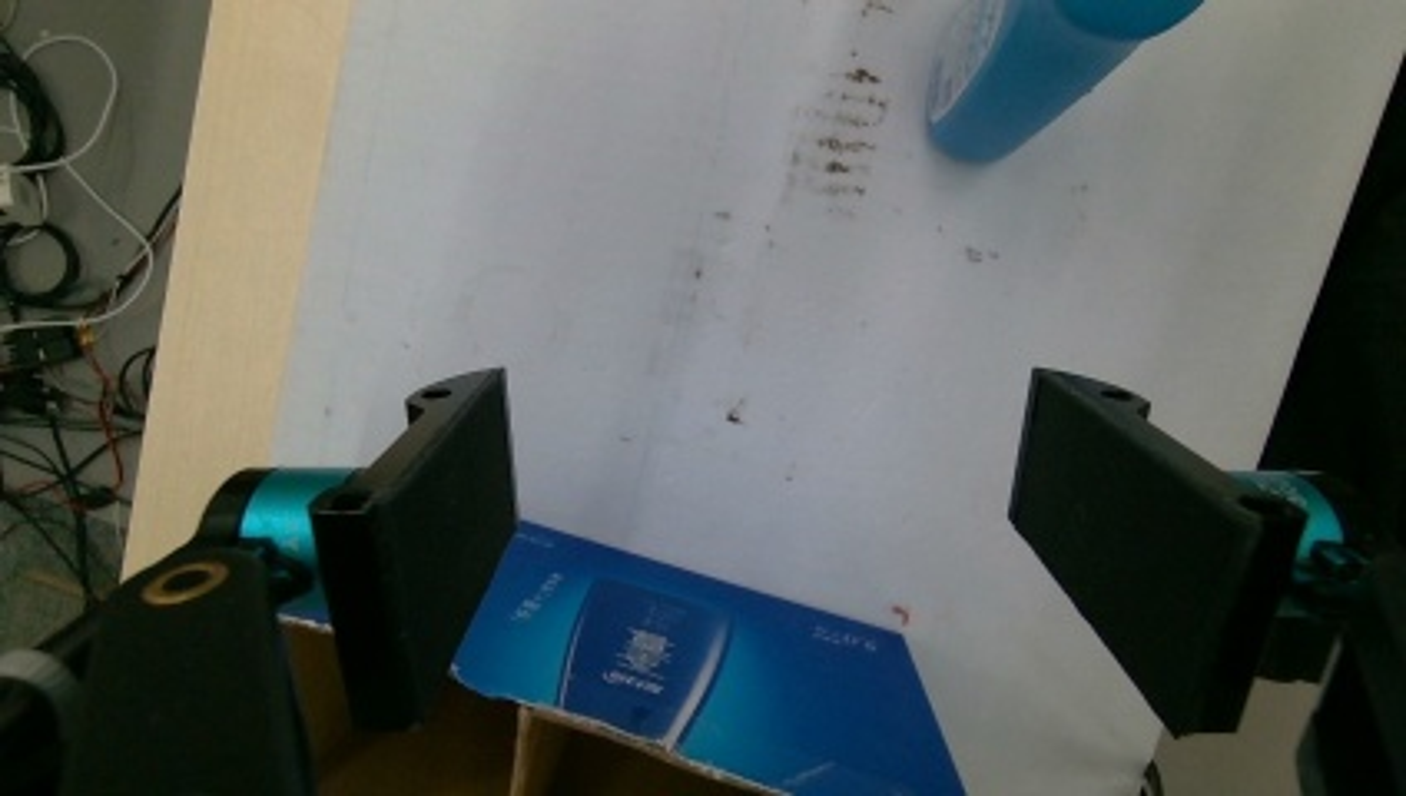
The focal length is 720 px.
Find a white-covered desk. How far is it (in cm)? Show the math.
Pixel: (548, 200)
Edges: (327, 166), (1272, 420)
Span in the image = sqrt((1272 - 327)**2 + (420 - 166)**2) = 979 px
Real span ~ 49.8 cm
Distance from the camera = focal length * real span / span in the image = 720 * 49.8 / 979 = 36.6 cm
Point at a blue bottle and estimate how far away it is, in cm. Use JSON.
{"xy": [1039, 77], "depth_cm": 23.9}
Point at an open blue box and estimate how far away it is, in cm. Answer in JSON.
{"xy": [698, 681], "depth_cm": 27.1}
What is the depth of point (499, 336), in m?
0.381
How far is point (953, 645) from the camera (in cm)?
37.7
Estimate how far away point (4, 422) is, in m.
1.174
